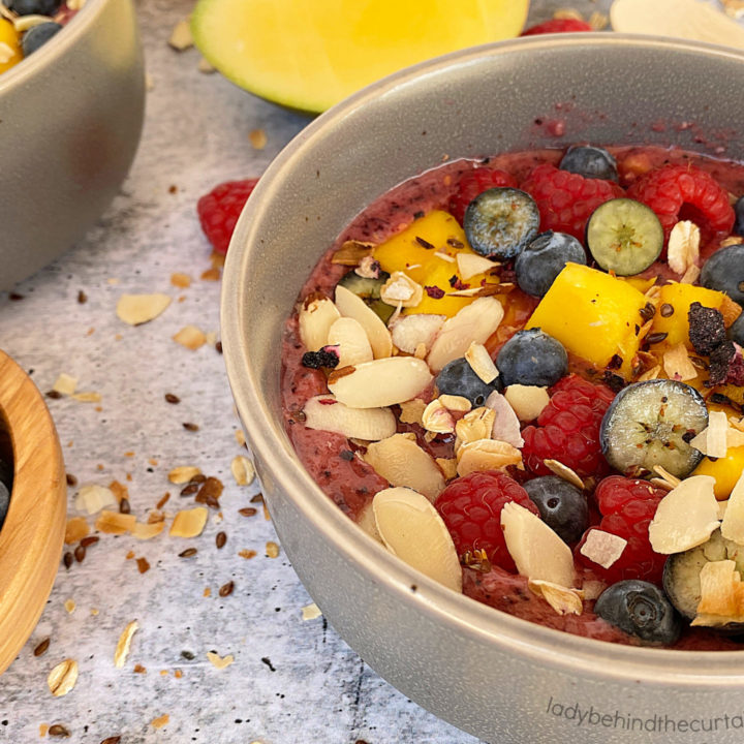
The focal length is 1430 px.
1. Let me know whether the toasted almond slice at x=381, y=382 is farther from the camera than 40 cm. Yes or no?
No
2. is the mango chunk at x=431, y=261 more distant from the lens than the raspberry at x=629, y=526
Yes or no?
Yes
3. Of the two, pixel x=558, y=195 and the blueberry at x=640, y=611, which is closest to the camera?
The blueberry at x=640, y=611
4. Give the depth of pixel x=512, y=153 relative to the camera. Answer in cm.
33.0 cm
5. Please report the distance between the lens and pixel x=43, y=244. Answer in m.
0.337 m
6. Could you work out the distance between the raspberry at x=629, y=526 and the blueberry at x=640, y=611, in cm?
1.7 cm
